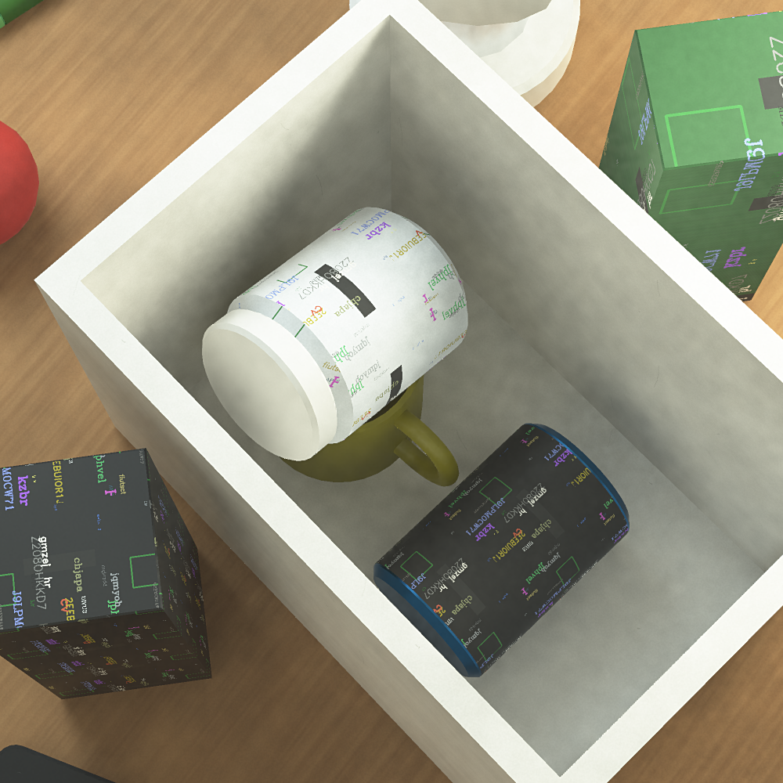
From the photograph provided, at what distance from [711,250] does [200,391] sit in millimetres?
272

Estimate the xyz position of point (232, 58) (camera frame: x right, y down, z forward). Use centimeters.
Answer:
(-8.8, -18.5, 100.8)

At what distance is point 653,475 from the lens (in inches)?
36.81

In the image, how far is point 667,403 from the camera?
850 mm

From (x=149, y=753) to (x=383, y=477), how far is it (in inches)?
7.14

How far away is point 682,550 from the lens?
0.92 metres

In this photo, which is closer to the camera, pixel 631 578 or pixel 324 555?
pixel 324 555

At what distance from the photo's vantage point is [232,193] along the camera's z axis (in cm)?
78.8

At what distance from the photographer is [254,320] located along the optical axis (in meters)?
0.77

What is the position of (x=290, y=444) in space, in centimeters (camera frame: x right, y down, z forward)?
(-4.4, 2.3, 79.4)

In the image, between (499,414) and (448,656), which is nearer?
(448,656)

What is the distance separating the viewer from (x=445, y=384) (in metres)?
0.95

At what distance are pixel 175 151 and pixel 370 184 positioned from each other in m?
0.13

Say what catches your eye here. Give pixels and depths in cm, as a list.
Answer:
- jar (335, 333): 77.0 cm

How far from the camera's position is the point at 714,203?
2.693 ft

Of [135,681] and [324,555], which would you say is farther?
[135,681]

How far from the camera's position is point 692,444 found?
0.86 m

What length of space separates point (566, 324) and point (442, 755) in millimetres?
215
